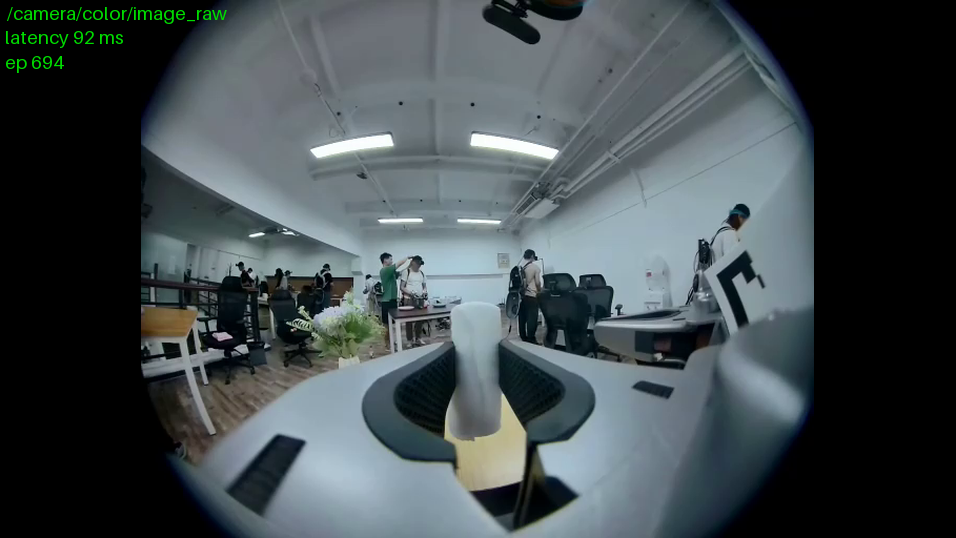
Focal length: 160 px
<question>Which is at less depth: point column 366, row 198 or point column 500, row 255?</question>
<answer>Point column 366, row 198</answer>
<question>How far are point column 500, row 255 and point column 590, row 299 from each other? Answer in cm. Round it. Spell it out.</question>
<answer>Four hundred forty-eight centimetres</answer>
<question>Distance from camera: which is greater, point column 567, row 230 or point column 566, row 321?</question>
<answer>Point column 567, row 230</answer>
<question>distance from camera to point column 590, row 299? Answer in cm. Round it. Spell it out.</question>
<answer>One hundred seventy-one centimetres</answer>
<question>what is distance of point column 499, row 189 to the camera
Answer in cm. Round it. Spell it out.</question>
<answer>Three hundred ninety-nine centimetres</answer>
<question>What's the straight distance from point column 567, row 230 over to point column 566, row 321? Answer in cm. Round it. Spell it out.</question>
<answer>Two hundred ninety-nine centimetres</answer>
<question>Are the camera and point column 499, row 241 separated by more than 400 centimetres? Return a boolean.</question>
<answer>True</answer>
